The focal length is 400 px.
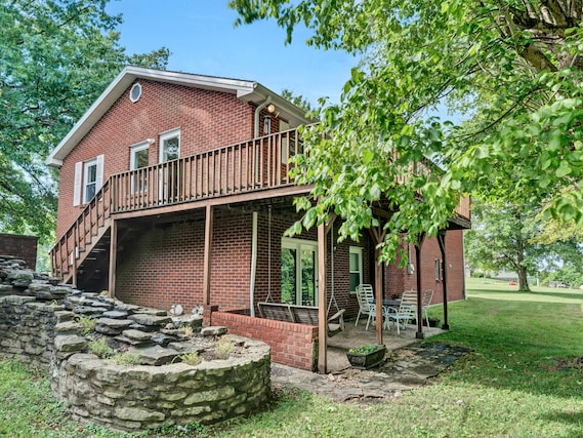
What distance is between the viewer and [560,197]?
6.91 ft

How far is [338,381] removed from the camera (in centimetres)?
586

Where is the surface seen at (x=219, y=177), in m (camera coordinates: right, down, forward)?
(-1.50, -0.86, 8.33)

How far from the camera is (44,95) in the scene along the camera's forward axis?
1525 centimetres

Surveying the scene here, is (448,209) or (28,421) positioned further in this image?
(28,421)

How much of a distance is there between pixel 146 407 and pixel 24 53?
50.5 feet

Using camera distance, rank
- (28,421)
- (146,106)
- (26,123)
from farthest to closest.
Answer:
(26,123) > (146,106) > (28,421)

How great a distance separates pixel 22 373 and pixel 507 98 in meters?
7.85

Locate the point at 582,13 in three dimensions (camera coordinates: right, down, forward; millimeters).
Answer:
(3324, -2341, 4517)

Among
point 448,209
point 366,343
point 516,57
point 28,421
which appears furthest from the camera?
point 366,343

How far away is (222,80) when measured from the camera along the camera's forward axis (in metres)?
9.37

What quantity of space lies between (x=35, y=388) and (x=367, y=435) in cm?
430

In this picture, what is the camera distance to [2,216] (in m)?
19.4

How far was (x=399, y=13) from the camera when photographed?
716 centimetres

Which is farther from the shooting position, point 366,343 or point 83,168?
point 83,168

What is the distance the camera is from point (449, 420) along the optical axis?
4367mm

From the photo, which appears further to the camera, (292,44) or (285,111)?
(285,111)

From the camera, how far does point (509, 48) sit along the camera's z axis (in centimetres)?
477

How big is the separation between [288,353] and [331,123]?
410cm

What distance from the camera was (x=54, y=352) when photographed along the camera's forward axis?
5.24 metres

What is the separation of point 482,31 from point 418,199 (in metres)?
3.99

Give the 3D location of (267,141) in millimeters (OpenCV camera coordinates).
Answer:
(-462, -1530, 7829)

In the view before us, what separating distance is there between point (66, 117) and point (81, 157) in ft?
13.5
